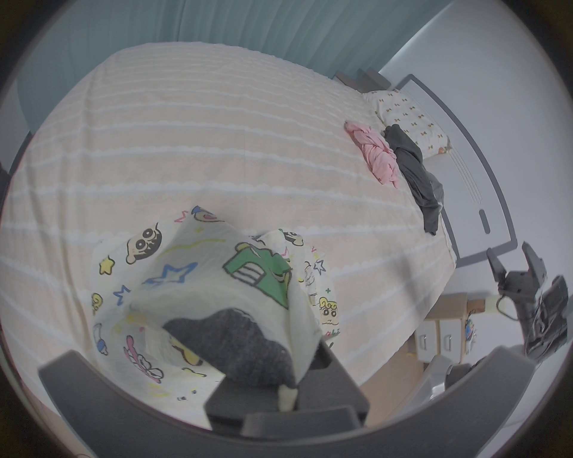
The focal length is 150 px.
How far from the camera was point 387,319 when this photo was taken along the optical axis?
0.894ft

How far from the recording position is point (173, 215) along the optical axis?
180 millimetres

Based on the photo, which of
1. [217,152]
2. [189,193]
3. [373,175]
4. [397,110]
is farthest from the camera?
[397,110]

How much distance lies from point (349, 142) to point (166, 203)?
20.85 inches

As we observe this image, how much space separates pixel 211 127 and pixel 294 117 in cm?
24.0

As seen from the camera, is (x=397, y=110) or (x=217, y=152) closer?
(x=217, y=152)

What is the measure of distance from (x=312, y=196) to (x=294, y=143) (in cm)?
14.2

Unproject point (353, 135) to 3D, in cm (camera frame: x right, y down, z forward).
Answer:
(23.7, -32.9, 46.4)

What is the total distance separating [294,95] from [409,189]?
60.9 cm

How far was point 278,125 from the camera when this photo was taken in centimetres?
33.3

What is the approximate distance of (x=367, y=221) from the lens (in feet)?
1.112

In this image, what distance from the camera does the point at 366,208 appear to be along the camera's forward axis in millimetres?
355

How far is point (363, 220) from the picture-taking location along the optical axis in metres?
0.335

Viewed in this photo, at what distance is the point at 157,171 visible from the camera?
0.187 meters

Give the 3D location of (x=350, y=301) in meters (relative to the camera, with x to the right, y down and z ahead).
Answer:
(0.115, 0.129, 0.249)

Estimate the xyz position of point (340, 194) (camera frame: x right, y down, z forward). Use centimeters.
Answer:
(12.3, -7.8, 33.1)

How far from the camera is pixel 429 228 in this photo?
49.9cm

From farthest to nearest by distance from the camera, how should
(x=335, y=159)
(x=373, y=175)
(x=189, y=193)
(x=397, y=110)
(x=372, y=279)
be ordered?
1. (x=397, y=110)
2. (x=373, y=175)
3. (x=335, y=159)
4. (x=372, y=279)
5. (x=189, y=193)

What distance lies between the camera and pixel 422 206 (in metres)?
0.531

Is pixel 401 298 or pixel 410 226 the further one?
pixel 410 226

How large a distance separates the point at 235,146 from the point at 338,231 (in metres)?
0.254

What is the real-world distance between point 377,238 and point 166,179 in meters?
0.436
